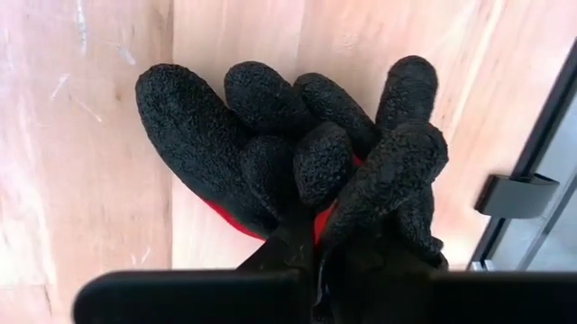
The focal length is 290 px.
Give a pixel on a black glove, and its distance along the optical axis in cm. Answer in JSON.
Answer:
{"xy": [271, 135], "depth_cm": 9.9}

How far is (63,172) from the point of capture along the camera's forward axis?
0.110 metres

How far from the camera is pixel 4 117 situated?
0.098 metres

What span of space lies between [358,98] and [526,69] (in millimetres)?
103

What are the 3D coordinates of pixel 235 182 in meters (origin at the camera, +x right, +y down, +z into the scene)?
(-0.019, 0.006, 0.101)

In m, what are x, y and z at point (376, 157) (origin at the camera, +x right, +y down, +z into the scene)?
(0.023, -0.002, 0.078)

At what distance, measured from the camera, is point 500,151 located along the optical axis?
0.177m

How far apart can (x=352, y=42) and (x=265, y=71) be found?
0.166 ft

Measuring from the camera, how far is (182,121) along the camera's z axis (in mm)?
91

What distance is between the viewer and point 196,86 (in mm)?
92

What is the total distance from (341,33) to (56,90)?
10.8 centimetres

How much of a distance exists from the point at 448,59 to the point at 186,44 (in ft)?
0.394

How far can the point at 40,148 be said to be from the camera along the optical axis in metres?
0.105

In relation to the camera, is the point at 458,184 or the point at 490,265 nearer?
the point at 458,184

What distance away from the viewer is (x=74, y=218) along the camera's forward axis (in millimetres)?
118

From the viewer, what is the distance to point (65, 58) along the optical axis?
0.097 metres

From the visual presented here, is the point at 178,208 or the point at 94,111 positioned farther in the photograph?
the point at 178,208

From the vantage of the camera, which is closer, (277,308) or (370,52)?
(277,308)
